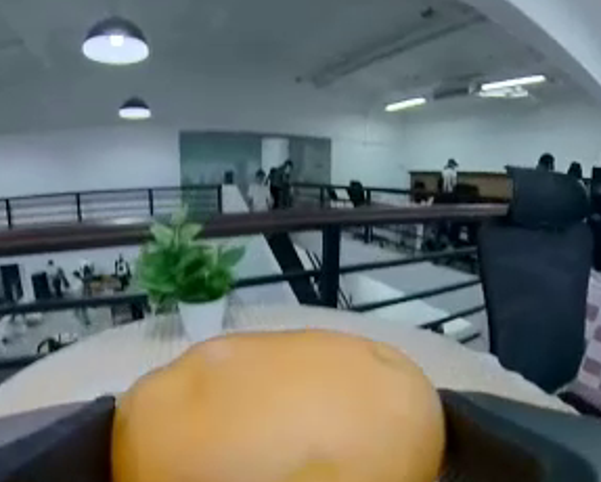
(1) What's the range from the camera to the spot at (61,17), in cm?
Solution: roughly 295.0 cm
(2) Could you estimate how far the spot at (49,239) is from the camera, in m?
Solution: roughly 0.767 m
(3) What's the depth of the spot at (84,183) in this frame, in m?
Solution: roughly 5.297 m
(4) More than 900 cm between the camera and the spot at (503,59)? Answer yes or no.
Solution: no
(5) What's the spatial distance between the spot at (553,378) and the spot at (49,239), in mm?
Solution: roughly 1462 mm
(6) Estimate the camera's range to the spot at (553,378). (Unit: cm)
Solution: roughly 68.2 cm
